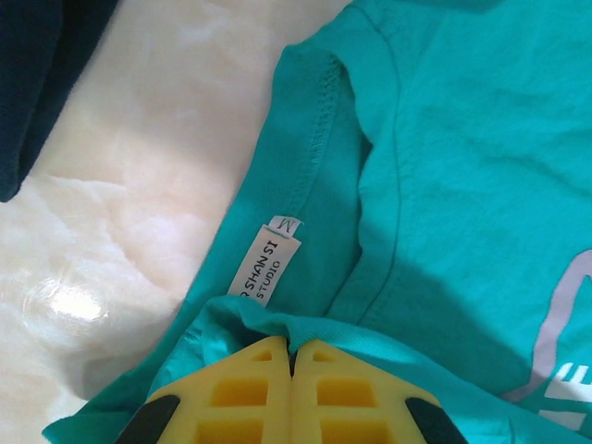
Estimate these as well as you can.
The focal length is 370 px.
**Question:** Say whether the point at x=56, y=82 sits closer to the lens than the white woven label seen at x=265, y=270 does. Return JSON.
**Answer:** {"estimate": true}

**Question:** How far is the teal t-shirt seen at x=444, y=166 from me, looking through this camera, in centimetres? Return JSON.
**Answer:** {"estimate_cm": 14.1}

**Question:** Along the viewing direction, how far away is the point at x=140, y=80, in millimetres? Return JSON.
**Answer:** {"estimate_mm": 115}

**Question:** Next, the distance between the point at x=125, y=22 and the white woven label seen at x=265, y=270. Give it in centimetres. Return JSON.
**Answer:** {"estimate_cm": 9.5}

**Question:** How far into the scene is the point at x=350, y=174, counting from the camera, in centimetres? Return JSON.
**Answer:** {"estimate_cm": 13.6}

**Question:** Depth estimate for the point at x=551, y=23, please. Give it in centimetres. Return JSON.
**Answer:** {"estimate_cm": 13.2}

